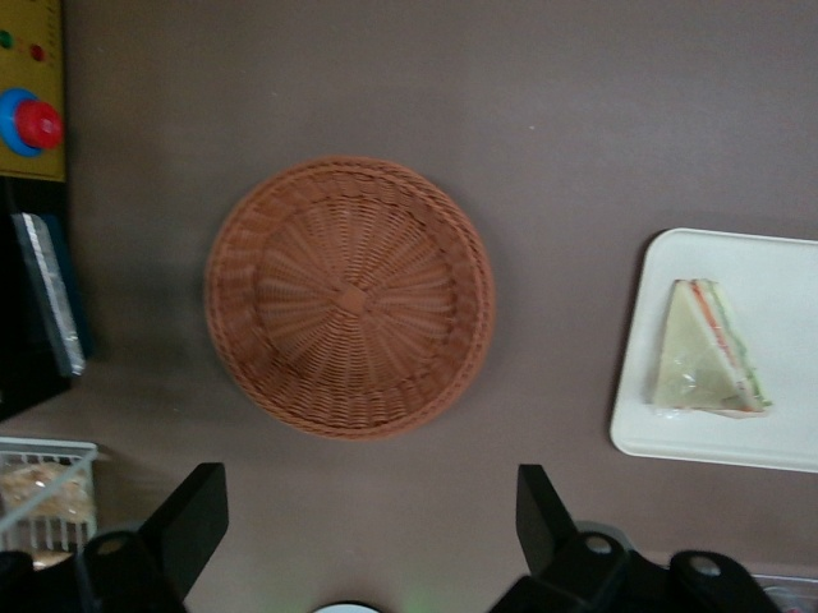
Seen from the wrist camera, the reddish-brown wicker basket at (348, 298) is offset from the fingertips by 5.6 cm left.
In the gripper frame, the vertical correction needed to align with the reddish-brown wicker basket at (348, 298) is 0.5 cm up.
